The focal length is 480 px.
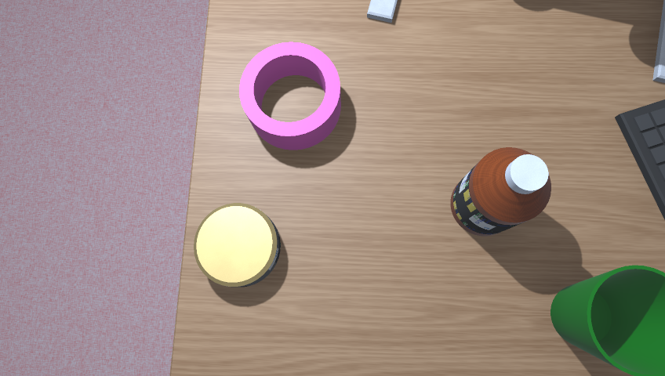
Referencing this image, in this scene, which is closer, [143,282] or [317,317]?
[317,317]

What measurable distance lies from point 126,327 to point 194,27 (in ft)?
3.045

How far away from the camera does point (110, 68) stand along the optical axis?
59.29 inches

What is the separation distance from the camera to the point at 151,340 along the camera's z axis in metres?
1.321

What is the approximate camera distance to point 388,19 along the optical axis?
1.847ft

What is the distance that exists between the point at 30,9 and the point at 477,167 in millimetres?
1685

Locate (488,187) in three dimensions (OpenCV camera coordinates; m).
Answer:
(0.134, 0.000, 0.412)

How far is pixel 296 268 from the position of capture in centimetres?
51.0

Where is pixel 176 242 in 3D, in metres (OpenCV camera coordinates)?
(-0.447, 0.156, 1.378)

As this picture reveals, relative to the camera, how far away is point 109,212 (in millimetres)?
1404

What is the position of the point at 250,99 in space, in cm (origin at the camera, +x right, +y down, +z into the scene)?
(-8.6, -9.2, 50.2)

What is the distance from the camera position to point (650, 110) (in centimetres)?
52.0

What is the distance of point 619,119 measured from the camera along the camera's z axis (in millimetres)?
525

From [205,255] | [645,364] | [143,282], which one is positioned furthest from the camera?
[143,282]

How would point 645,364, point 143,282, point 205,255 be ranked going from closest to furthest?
point 645,364 < point 205,255 < point 143,282

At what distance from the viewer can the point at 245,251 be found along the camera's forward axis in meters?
0.481

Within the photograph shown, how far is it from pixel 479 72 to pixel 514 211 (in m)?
0.210

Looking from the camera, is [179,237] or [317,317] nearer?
[317,317]

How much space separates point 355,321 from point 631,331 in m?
0.261

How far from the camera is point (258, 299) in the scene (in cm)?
50.4

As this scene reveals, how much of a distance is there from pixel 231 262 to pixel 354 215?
138 millimetres

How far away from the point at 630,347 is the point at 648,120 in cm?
24.1
